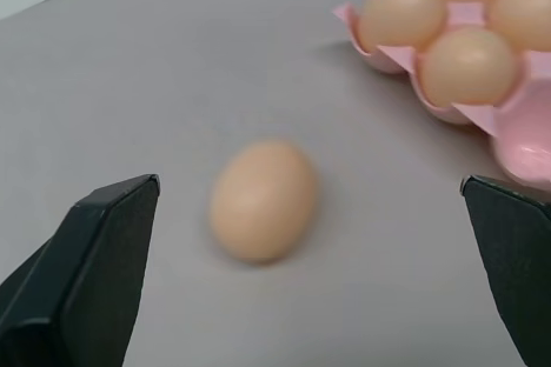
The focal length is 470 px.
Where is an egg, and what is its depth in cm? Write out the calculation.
Location: (265, 193)
Opposite edges: (224, 246), (305, 155)
Size in pixels = sqrt((305 - 224)^2 + (246 - 155)^2) = 122 px
True size: about 4.5 cm
Depth = focal length * true size / size in pixels = 470 * 4.5 / 122 = 17.3 cm
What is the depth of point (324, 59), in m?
0.242
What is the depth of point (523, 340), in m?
0.080
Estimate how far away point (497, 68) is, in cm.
18.7
